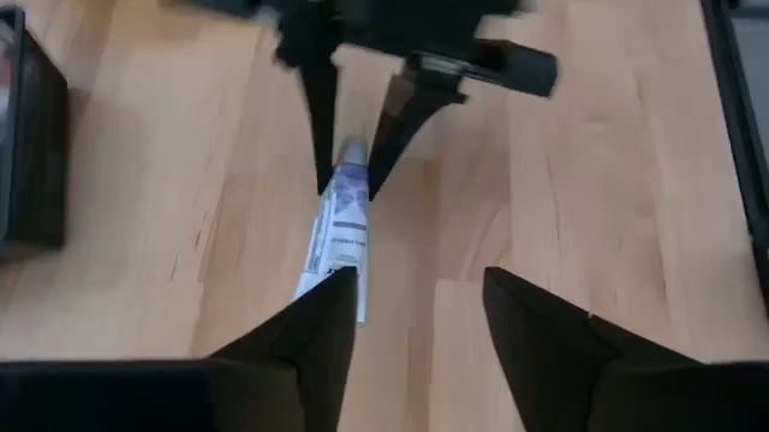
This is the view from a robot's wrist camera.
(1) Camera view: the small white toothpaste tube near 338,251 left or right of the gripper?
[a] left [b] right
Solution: [a]
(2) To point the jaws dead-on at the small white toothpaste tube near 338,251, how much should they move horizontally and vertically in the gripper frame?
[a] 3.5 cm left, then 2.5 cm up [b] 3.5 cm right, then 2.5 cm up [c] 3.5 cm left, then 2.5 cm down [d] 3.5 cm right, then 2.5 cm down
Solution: [c]
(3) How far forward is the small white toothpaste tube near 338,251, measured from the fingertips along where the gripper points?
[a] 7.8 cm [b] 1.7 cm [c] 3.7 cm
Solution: [a]
